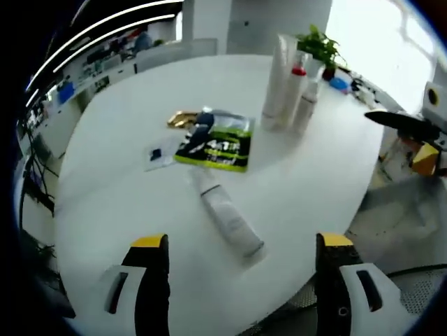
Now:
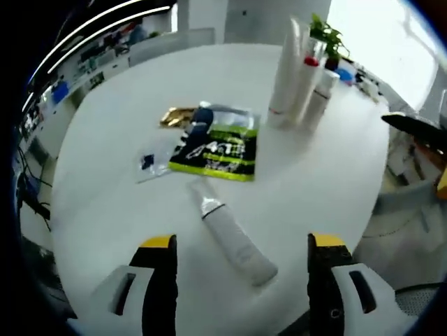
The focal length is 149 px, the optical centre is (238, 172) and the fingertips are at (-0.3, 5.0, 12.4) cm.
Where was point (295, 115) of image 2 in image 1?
[286, 119]
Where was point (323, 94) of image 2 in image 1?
[309, 99]
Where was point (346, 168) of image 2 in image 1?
[333, 165]
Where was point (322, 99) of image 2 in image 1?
[308, 104]
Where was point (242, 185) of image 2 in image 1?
[237, 175]
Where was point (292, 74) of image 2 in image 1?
[281, 82]
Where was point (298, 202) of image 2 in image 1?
[287, 192]
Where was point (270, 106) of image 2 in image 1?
[263, 110]
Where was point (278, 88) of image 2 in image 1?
[269, 95]
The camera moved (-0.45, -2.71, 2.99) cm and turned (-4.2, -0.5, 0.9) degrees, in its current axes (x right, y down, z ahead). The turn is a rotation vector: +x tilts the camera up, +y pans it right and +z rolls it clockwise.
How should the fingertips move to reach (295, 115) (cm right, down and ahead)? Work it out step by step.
Same point in image 1: (286, 119)
Lens distortion: too large to triangulate
Estimated depth ≈ 24.6 cm
Right of the camera ≈ 10.6 cm
Down from the camera ≈ -10.4 cm
From the fingertips = (right, down, depth) − fingertips = (10.6, -10.4, 24.6) − (-0.3, 5.0, 12.4) = (10.9, -15.4, 12.2) cm
Between the fingers? no
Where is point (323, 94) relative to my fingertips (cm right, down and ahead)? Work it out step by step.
Same point in image 1: (309, 99)
Lens distortion: too large to triangulate
Estimated depth ≈ 17.6 cm
Right of the camera ≈ 13.0 cm
Down from the camera ≈ -11.7 cm
From the fingertips = (right, down, depth) − fingertips = (13.0, -11.7, 17.6) − (-0.3, 5.0, 12.4) = (13.3, -16.7, 5.2) cm
Between the fingers? no
